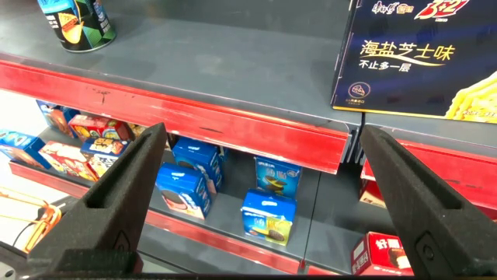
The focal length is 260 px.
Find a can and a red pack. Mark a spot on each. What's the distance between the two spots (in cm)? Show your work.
Can: at (76, 16), depth: about 28.8 cm
Red pack: at (90, 127), depth: about 58.7 cm
Offset in the image plane: about 20.3 cm
Depth offset = 58.7 - 28.8 = 29.9 cm
Straight-line distance = sqrt(offset in the image plane^2 + depth offset^2) = sqrt(20.3^2 + 29.9^2) = 36.1 cm
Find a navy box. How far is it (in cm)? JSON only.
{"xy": [180, 182], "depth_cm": 50.3}
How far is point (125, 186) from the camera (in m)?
0.082
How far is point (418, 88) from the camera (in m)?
0.194
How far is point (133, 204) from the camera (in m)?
0.086
